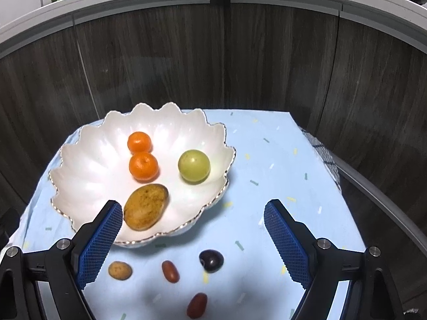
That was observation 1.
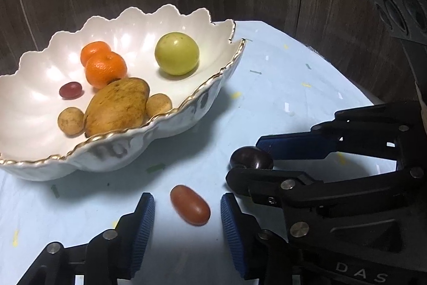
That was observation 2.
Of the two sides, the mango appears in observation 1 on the left.
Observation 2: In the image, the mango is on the left.
